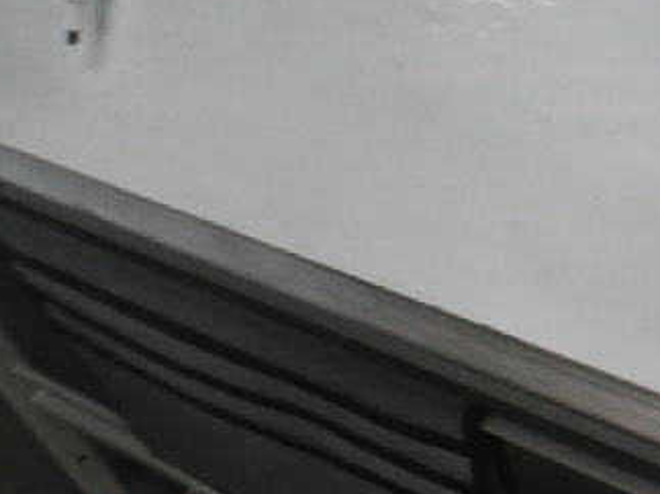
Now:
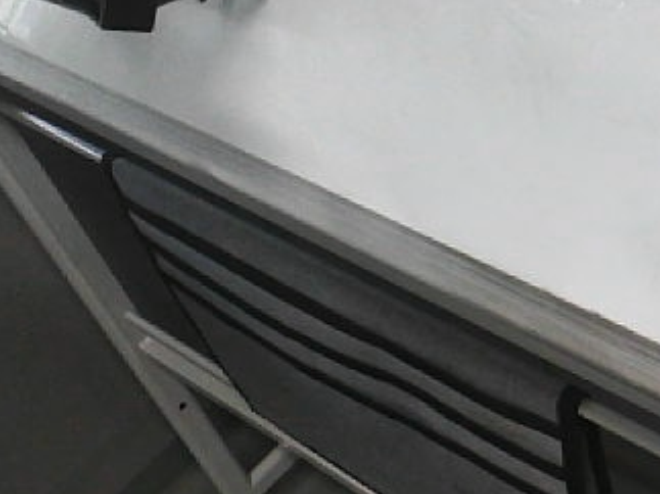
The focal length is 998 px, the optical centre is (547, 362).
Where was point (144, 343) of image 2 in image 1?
[36, 396]
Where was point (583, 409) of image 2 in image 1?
[486, 424]
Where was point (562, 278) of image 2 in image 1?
[453, 295]
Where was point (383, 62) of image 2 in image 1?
[262, 95]
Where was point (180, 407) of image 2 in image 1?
[80, 459]
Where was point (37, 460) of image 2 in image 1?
out of view
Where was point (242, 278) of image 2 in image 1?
[135, 320]
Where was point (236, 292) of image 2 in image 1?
[129, 336]
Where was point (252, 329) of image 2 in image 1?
[149, 372]
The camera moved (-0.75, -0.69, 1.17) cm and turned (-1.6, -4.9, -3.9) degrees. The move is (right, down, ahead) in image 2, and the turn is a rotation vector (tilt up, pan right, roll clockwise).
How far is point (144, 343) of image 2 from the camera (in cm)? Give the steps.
Match in image 1: (36, 396)
Lens distortion: small
Without the rotation = (36, 396) rotated by (1.6, 4.9, 3.9) degrees = (139, 337)
Shift in y = 337 − 343 = -6 px, too small to triangulate
Estimated depth ≈ 99.3 cm
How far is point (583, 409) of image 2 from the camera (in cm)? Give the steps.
Match in image 1: (486, 424)
Lens distortion: small
Without the rotation = (486, 424) rotated by (1.6, 4.9, 3.9) degrees = (568, 395)
Shift in x = 568 − 583 = -15 px
Pixels from centre = 568 − 547 = 21 px
Depth = (focal length × move right − pixels from centre × move ahead) / shift = (998 × (-0.75) − 21 × 1.17) / (-15) = (-748.5 − 24.57) / (-15) = -773.07 / (-15) = 51.5 cm
